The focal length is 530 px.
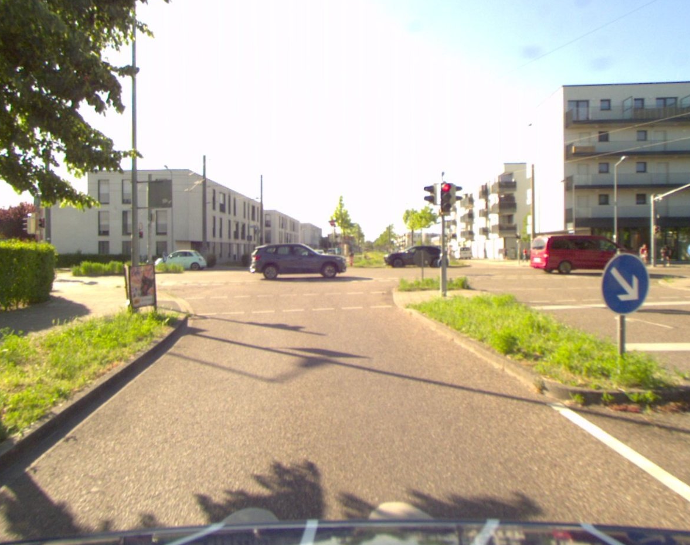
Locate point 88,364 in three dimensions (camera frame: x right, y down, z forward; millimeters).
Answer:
(-3468, 1233, 7013)

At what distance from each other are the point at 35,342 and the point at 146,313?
254cm

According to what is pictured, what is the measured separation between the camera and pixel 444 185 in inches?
575

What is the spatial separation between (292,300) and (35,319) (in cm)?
686

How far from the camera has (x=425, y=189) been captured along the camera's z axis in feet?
48.3

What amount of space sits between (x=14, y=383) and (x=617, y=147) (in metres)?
53.5

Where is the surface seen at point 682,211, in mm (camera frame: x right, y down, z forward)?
(30077, -5567, 49740)

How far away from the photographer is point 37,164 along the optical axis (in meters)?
5.69

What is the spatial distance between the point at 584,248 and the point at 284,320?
19.9 metres

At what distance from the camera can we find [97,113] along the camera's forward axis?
16.9 ft

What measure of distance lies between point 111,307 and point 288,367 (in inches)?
331

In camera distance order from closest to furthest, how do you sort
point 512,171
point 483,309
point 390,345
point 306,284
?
point 390,345 → point 483,309 → point 306,284 → point 512,171

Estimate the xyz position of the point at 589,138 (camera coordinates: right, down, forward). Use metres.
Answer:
(22.19, -12.38, 50.00)

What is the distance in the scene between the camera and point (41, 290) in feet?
43.2

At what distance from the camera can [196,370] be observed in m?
7.32

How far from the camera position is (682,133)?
4943 centimetres

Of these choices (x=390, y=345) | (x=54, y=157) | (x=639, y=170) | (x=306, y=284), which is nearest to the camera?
(x=54, y=157)

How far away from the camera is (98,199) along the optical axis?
158 feet

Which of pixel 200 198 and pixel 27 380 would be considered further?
pixel 200 198

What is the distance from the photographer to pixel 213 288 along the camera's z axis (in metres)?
20.5

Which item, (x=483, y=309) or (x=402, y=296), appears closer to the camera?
(x=483, y=309)

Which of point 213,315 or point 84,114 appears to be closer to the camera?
point 84,114

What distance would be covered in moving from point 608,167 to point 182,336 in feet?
162
